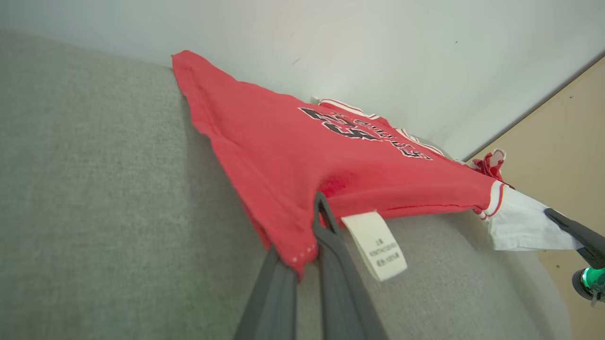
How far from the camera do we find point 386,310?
5.92 inches

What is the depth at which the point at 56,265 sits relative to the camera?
86 millimetres

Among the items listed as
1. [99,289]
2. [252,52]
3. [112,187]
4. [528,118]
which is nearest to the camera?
[99,289]

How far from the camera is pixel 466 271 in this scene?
23.3 cm

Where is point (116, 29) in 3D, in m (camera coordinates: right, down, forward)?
(-0.245, -0.177, 0.297)

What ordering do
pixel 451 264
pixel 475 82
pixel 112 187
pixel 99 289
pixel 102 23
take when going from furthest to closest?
pixel 475 82 > pixel 102 23 > pixel 451 264 > pixel 112 187 > pixel 99 289

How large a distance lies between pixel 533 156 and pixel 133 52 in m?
1.61

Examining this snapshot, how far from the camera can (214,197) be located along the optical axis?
5.62 inches

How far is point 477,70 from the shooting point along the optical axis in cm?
67.7

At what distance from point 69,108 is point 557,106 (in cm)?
167.3

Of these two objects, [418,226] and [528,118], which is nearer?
[418,226]

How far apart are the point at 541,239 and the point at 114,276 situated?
15.39 inches

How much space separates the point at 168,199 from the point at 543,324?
16.35 inches

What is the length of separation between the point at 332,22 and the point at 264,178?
396 millimetres

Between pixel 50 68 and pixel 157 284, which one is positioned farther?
pixel 50 68

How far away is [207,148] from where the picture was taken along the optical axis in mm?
170

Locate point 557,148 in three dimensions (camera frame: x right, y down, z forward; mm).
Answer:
(1223, -71, 1043)

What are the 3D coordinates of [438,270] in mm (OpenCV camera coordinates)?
(126, 99, 209)

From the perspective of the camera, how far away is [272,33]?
15.08 inches

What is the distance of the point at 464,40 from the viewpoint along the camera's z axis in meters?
0.56

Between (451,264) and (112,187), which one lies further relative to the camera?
(451,264)

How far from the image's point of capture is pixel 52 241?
9.1 cm

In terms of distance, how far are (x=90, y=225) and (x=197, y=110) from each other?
0.11 meters
